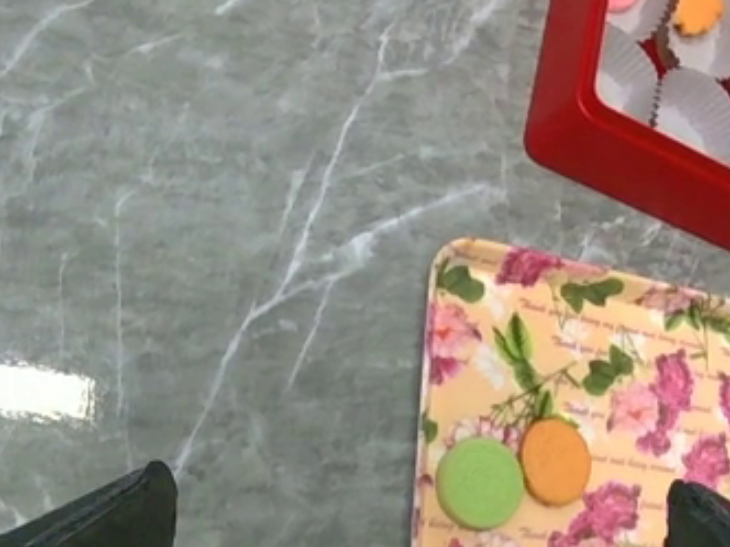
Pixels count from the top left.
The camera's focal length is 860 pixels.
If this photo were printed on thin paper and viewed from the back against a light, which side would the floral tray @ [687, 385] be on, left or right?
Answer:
left
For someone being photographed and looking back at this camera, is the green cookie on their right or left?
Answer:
left
